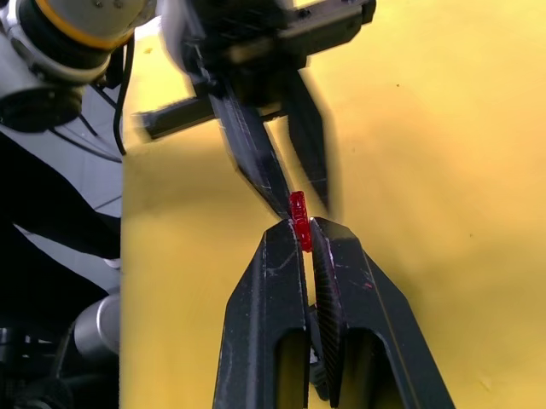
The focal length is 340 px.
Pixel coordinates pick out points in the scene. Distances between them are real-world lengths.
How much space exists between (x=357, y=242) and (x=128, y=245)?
0.245 metres

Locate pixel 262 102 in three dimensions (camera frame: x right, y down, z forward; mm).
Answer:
(-4, -42, 139)

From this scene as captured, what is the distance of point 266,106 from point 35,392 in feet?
1.186

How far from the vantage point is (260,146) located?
0.403 feet

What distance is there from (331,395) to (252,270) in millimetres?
31

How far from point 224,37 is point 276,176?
57mm

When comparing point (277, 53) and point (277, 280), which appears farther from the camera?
point (277, 53)

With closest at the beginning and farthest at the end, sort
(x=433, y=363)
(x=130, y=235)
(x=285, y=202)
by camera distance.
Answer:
(x=433, y=363) → (x=285, y=202) → (x=130, y=235)

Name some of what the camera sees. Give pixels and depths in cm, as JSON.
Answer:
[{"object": "red fuse", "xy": [298, 218], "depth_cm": 9.9}]

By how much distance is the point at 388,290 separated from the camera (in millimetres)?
67

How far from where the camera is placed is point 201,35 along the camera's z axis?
123mm

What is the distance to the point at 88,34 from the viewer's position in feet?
0.663

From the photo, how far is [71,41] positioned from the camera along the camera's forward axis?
0.204m

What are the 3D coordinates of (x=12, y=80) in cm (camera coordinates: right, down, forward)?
(-17.2, -8.1, 21.6)

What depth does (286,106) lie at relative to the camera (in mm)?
142

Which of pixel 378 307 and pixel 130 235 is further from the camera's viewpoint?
pixel 130 235

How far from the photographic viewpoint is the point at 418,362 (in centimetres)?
5.7

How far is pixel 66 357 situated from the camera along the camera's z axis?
381 millimetres
